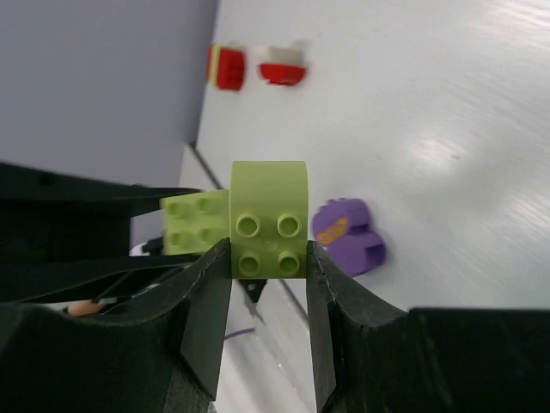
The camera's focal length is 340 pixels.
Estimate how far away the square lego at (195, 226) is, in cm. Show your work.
Real size ≈ 3.2 cm
Endpoints: (194, 193), (197, 253)
Size in pixels = √((197 − 194)² + (253 − 193)²) = 60 px
Distance from the camera = focal length × real size / size in pixels = 340 × 3.2 / 60 = 18.1 cm
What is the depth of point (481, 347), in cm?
3.1
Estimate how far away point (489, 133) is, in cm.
24.2
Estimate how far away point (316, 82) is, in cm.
39.0
